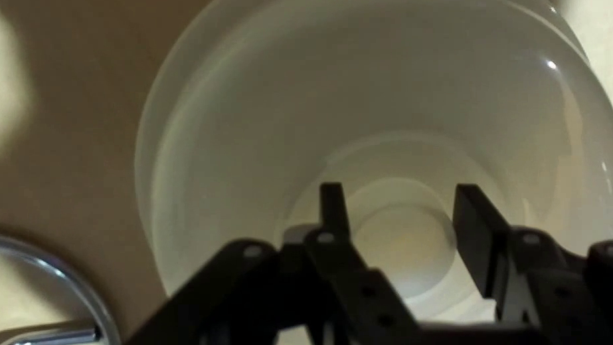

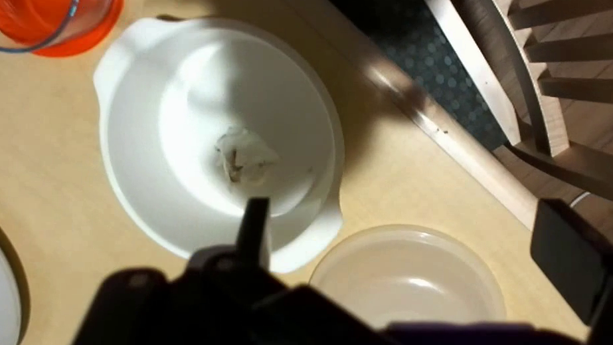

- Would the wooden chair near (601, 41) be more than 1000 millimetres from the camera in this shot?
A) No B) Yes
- A
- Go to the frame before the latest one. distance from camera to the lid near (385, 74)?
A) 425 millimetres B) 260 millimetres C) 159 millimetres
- C
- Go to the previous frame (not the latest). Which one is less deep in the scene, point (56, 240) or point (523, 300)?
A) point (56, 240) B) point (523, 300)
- B
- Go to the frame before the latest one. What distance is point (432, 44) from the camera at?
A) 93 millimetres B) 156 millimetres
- B
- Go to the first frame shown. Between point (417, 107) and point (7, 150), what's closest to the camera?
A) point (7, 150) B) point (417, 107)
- B
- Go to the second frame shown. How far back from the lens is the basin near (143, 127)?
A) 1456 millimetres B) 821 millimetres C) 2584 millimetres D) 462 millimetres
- D
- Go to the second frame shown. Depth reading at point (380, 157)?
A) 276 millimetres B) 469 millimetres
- B
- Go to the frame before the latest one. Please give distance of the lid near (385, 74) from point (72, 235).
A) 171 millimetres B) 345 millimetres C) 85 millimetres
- A
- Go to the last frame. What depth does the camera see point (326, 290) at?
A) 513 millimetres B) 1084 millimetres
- A
